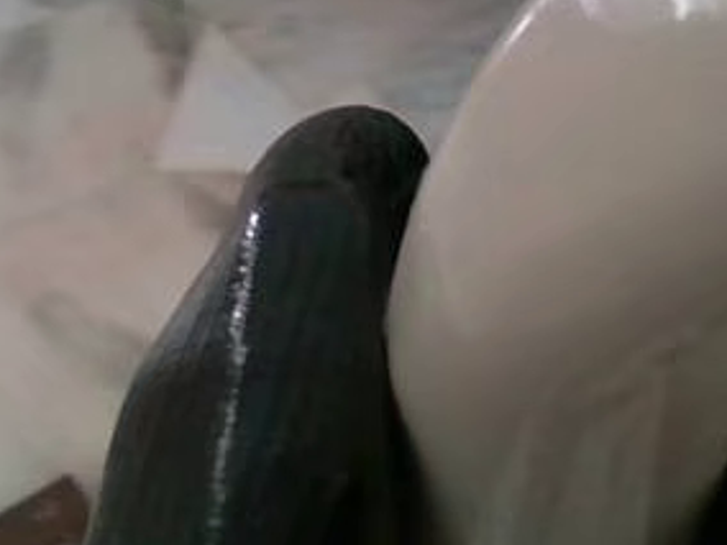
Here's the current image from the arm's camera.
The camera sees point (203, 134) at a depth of 43.2 in.
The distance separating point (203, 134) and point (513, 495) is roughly 41.7 in.
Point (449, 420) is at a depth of 2.5 in.
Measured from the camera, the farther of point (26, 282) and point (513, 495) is point (26, 282).
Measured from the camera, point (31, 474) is 34.1 in away.
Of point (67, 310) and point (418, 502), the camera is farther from point (67, 310).
